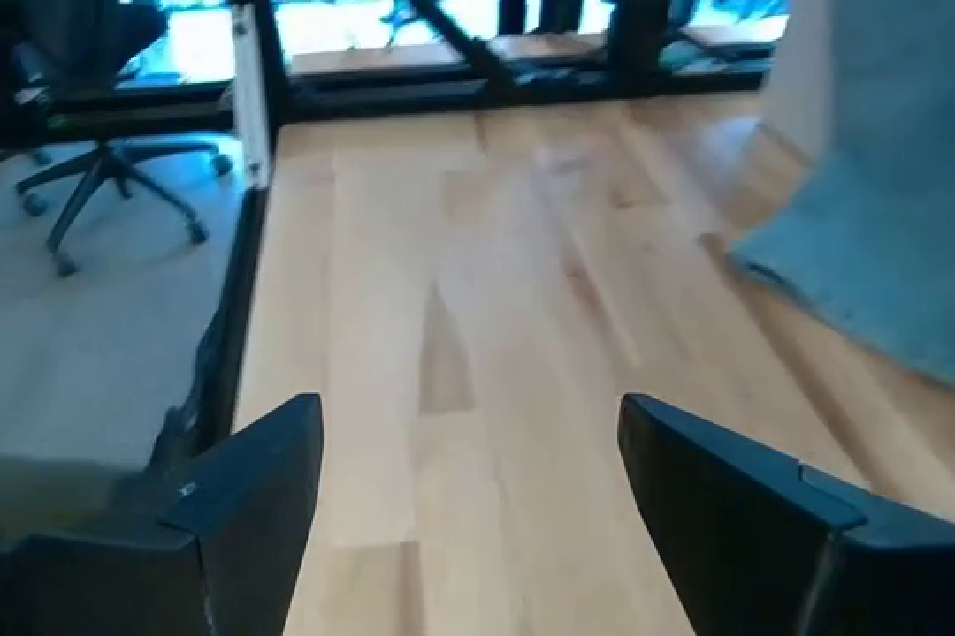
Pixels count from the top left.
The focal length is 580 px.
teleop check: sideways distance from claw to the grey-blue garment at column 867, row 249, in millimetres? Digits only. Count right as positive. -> 274
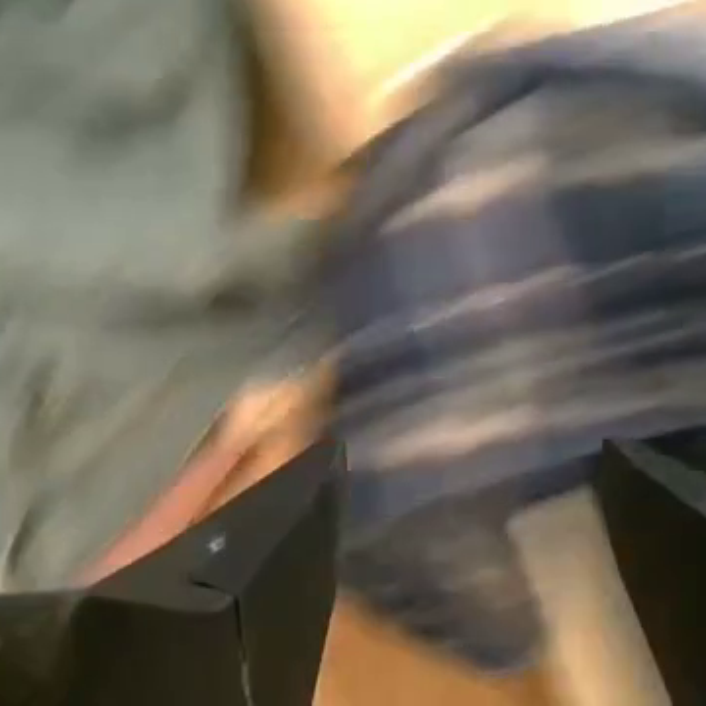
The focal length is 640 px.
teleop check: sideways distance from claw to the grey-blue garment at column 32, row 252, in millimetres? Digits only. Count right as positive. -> -219
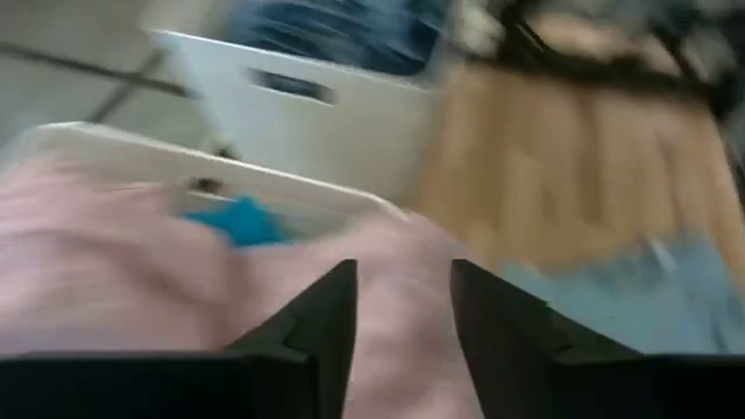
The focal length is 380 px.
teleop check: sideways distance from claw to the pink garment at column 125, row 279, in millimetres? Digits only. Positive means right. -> -162
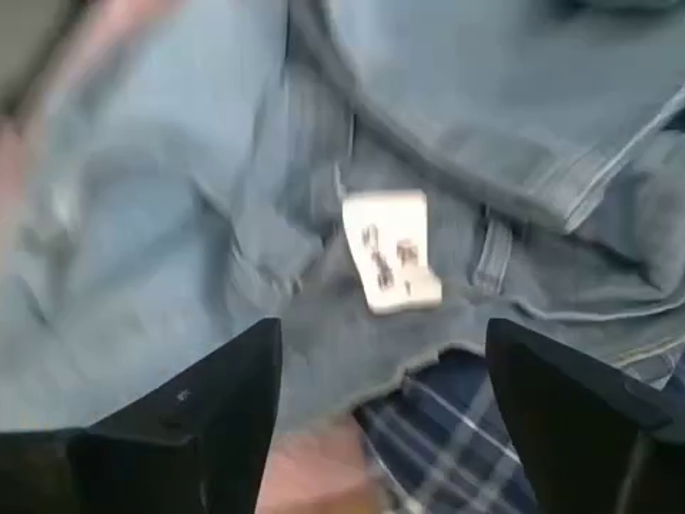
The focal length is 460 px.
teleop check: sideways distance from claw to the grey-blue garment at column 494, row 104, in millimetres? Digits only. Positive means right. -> 52
